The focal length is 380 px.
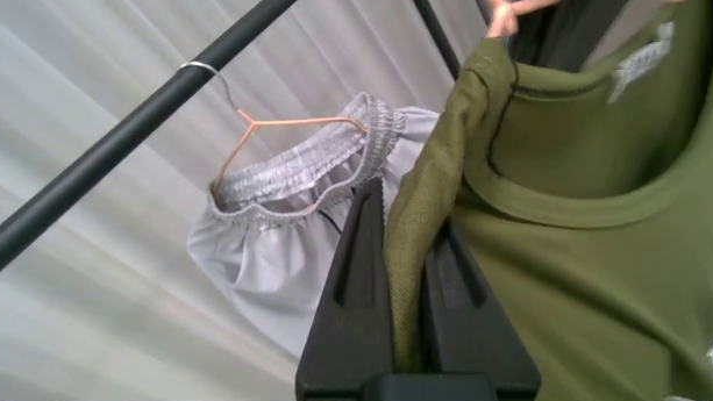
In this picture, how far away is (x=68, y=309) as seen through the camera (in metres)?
0.799

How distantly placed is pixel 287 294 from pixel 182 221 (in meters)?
0.518

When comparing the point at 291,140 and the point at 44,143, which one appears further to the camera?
the point at 291,140

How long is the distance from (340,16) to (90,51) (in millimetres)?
707

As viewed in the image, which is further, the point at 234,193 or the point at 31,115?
the point at 31,115

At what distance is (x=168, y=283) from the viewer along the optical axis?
929 mm

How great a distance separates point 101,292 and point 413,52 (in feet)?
4.089

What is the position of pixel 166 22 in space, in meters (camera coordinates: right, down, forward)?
(-0.455, -0.426, 0.899)

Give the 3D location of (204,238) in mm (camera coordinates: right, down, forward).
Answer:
(-202, 51, 496)

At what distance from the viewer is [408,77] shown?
142.9cm

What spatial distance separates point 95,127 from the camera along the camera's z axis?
0.822 meters

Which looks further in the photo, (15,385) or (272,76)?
(272,76)

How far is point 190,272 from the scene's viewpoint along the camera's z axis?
3.140 ft

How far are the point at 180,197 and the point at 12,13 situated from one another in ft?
1.542

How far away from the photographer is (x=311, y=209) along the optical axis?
445 millimetres

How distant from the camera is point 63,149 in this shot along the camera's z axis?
0.788m

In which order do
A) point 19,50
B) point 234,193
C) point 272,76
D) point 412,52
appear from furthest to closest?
point 412,52, point 272,76, point 19,50, point 234,193

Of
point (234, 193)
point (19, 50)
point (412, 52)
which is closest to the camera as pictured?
point (234, 193)

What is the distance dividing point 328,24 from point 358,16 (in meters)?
0.134

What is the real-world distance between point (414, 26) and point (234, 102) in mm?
782

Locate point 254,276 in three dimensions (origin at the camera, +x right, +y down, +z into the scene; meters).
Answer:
(-0.141, 0.104, 0.516)

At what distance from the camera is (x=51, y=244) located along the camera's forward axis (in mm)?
779

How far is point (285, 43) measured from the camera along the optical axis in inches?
43.20
